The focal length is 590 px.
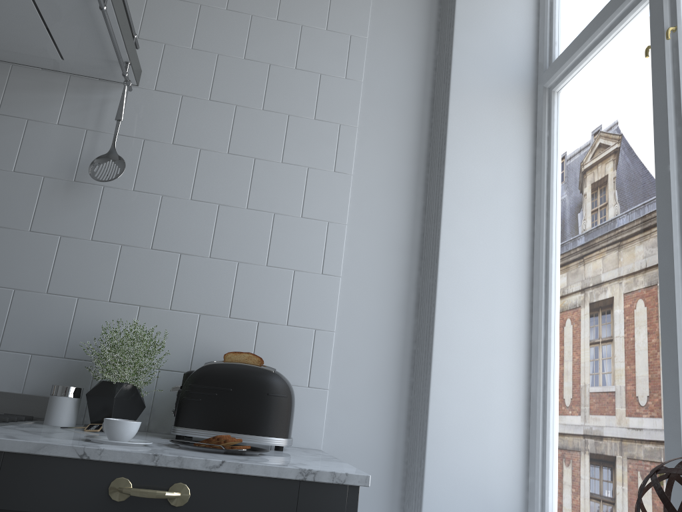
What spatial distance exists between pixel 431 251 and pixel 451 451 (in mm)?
577

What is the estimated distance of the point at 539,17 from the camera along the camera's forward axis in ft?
6.69

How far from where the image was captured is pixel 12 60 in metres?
1.75

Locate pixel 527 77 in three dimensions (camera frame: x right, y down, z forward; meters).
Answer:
(0.62, -0.60, 1.97)

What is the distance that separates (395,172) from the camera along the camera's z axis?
190 centimetres

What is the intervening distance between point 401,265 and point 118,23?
1.03 metres

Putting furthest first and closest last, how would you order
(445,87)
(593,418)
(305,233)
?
(445,87) > (305,233) > (593,418)

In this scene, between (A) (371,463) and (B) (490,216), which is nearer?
(A) (371,463)

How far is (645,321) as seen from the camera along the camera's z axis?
1313 millimetres

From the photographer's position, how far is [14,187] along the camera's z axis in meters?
1.68

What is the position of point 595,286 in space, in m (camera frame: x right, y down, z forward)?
(0.66, 0.08, 1.53)

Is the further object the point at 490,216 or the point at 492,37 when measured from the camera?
the point at 492,37

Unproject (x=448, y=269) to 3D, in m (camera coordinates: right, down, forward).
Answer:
(0.32, 0.04, 1.75)

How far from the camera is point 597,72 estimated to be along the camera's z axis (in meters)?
1.68

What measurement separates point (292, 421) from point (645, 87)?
119cm

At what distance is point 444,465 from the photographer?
1.61 m

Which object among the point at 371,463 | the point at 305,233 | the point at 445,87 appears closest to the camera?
the point at 371,463

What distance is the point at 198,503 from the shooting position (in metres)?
1.00

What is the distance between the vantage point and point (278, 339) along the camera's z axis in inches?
67.1

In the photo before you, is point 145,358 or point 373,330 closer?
point 145,358

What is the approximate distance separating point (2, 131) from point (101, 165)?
11.6 inches

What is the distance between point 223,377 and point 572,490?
0.92m

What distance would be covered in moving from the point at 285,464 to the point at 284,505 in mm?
78
